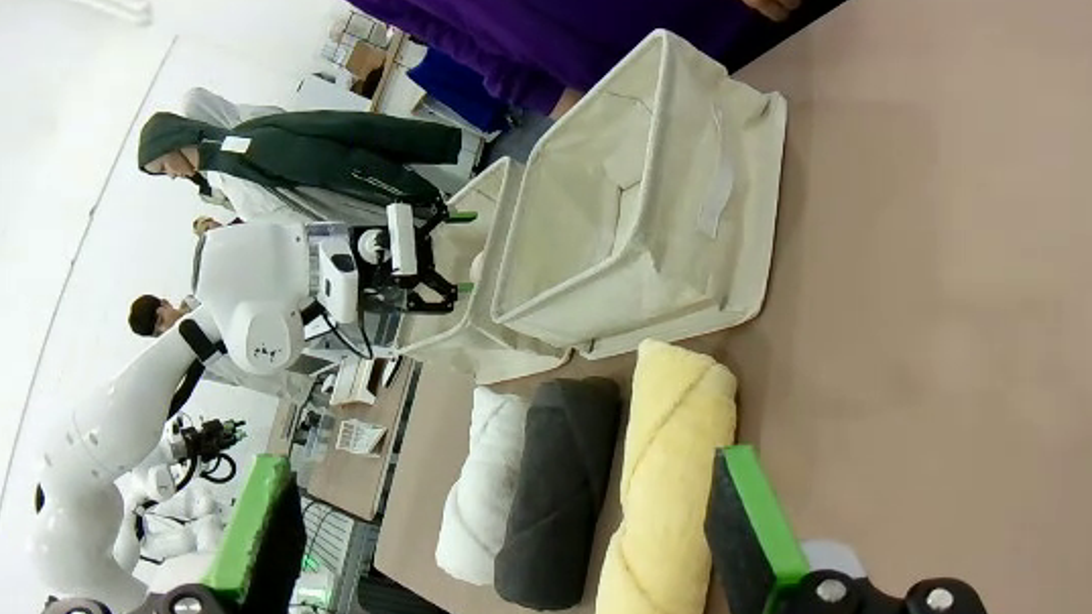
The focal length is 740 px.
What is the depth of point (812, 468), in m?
0.452
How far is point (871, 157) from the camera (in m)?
0.500
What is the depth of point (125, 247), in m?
5.215
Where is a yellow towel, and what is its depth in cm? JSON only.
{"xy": [653, 582], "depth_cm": 46.5}
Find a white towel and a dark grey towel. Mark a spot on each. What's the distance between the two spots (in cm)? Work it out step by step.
White towel: pixel (472, 527), depth ≈ 74.3 cm
Dark grey towel: pixel (572, 423), depth ≈ 65.3 cm
Difference across the image ≈ 16.2 cm
Depth difference = 74.3 − 65.3 = 9.0 cm
Straight-line distance = √(difference across the image² + depth difference²) = √(16.2² + 9.0²) = 18.5 cm
